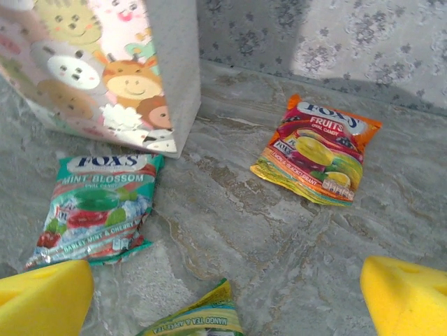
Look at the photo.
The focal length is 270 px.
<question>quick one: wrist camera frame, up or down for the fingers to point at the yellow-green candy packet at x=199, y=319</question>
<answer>Move down in the image.</answer>
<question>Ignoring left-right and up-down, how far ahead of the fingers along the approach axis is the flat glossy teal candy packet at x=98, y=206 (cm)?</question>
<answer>About 18.9 centimeters, forward only.</answer>
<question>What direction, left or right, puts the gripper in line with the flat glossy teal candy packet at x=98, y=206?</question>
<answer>Left for the flat glossy teal candy packet at x=98, y=206.</answer>
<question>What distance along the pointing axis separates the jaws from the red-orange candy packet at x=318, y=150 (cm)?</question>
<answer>25.6 centimeters from the fingertips.</answer>
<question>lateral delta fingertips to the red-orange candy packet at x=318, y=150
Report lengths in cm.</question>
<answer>Roughly 12.0 centimeters right.</answer>
